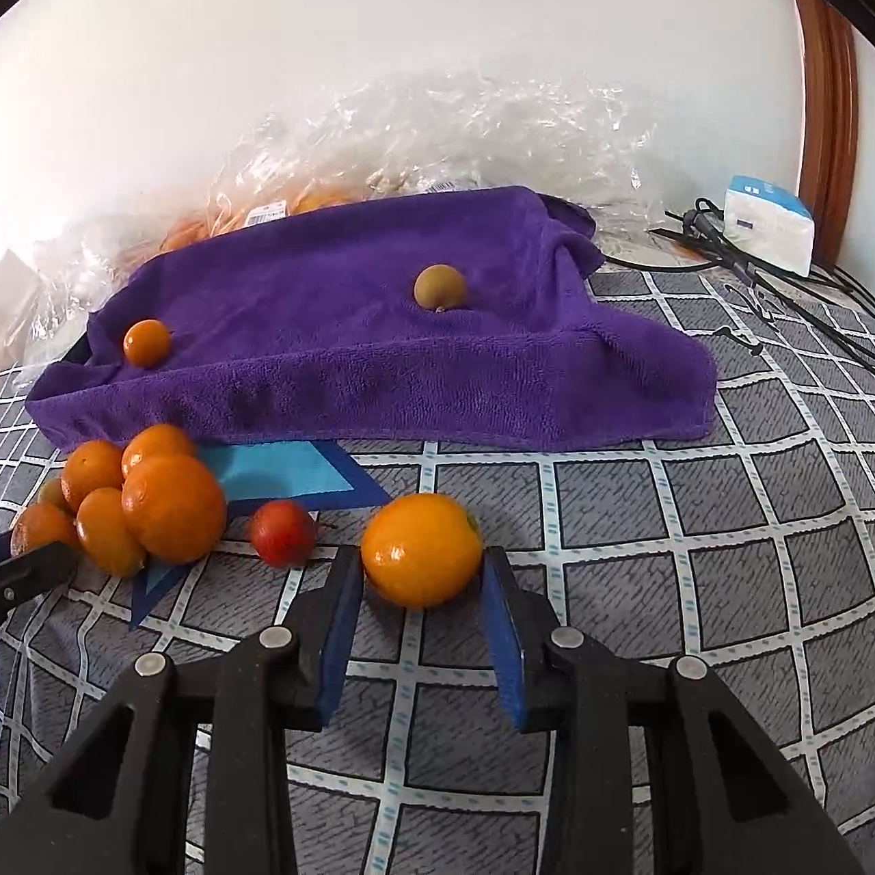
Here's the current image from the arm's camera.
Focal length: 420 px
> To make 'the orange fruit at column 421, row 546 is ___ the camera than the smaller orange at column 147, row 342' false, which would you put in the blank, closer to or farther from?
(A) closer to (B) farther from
B
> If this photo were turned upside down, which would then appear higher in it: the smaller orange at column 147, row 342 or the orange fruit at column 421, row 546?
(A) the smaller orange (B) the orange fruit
B
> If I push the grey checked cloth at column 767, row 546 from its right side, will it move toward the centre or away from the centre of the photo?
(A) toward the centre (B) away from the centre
A
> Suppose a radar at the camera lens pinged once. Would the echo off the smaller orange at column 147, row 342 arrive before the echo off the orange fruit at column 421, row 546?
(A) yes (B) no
B
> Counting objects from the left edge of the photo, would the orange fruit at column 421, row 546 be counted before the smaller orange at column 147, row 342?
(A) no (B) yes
A
